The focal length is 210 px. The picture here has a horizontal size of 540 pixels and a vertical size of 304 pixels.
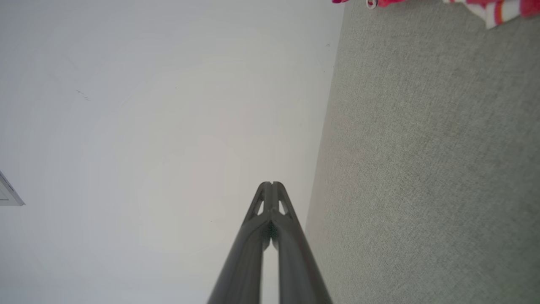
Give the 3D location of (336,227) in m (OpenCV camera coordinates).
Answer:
(0.103, 0.118, 0.320)

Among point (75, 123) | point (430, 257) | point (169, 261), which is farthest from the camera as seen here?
point (169, 261)

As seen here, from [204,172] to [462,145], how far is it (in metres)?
0.57

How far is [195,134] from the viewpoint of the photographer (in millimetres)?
555

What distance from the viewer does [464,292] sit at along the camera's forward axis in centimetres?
12.0

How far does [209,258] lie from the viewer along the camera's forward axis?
0.73m

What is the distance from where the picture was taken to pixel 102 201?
58.3cm

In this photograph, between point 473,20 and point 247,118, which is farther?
point 247,118

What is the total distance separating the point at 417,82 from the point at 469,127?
0.178 feet

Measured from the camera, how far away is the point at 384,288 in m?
0.20

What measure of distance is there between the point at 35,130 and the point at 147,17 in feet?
1.29

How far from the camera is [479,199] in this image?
0.11 meters

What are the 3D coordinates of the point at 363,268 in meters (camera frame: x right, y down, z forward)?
(0.108, 0.134, 0.235)

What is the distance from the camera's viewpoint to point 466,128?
0.387 feet

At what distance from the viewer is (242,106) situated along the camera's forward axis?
1.745 ft

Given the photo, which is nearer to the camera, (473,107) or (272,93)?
(473,107)

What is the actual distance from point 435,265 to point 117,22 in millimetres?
635
